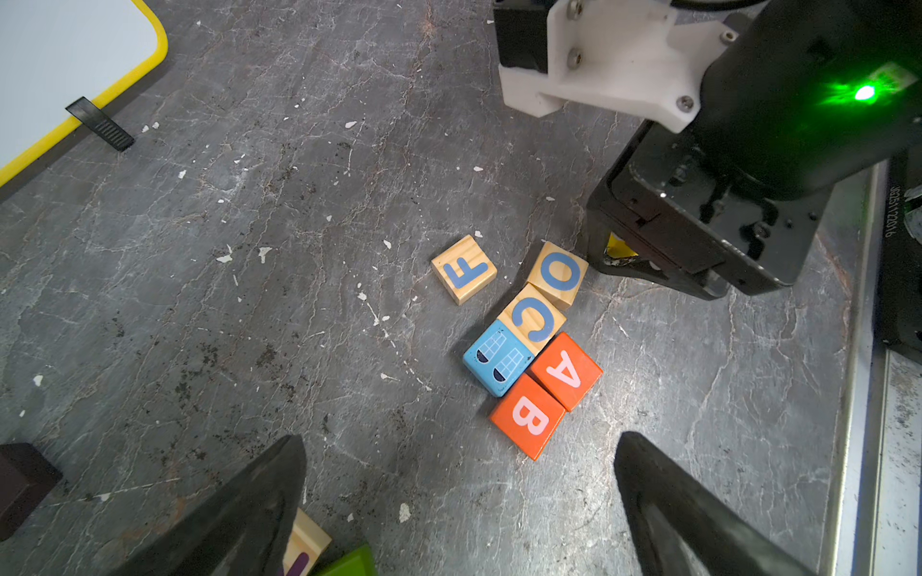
Does the plain wooden block at [558, 270] sit sideways between the yellow block at [309, 541] and the image's right edge?
a: yes
b: no

a: yes

Sweeping your gaze up the frame from its lower edge, which would you notice first, the plain wooden block at [558, 270] or the yellow block at [309, 541]?
a: the plain wooden block
b: the yellow block

b: the yellow block

If pixels are streamed from the bottom row upward, does the plain wooden block at [558, 270] arrive before the yellow block at [309, 541]?
a: yes
b: no

b: no

For someone standing in front of the camera and facing it, is the yellow block at [309, 541] to their left or right?
a: right
b: left

a: right

